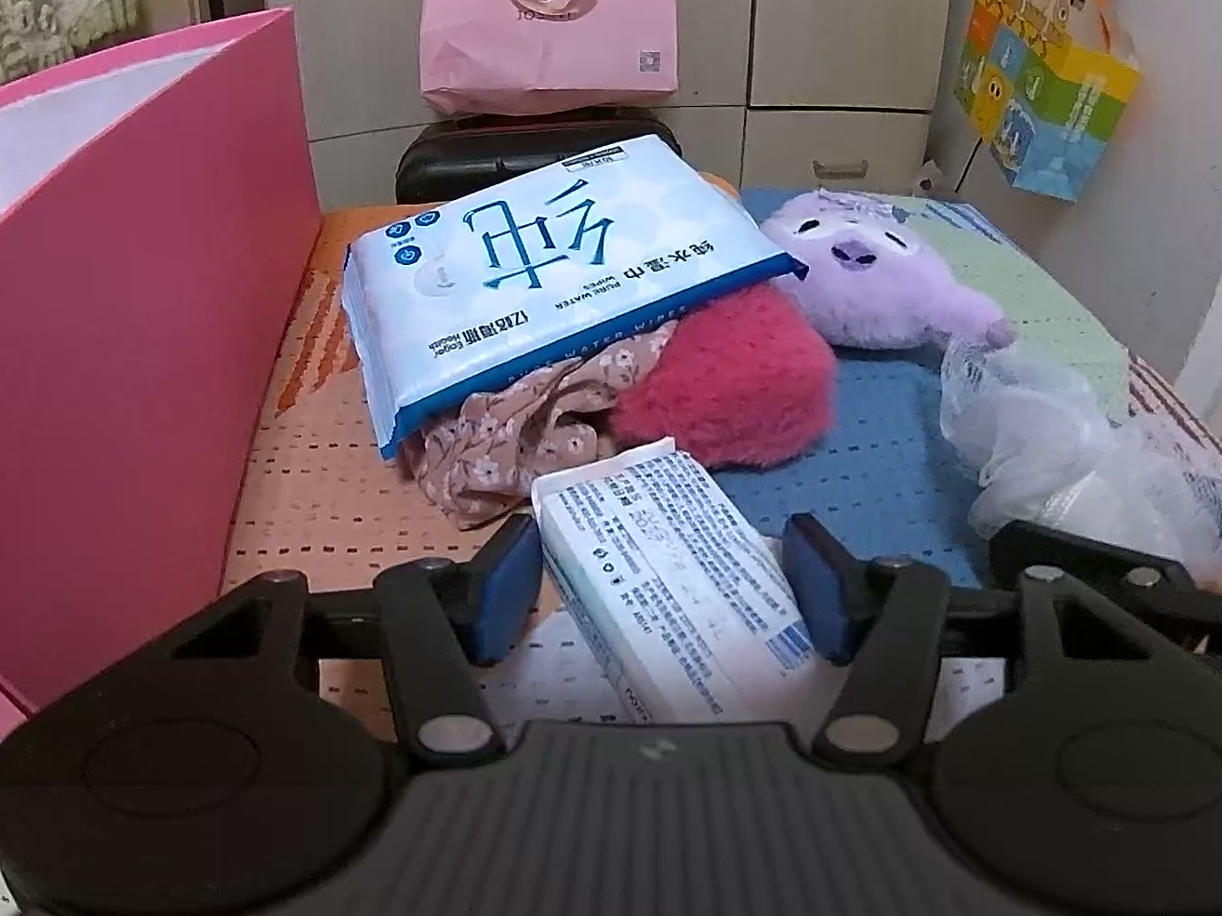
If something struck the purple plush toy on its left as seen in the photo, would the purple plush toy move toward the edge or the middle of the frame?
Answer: The edge.
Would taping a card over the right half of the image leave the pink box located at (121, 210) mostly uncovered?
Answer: Yes.
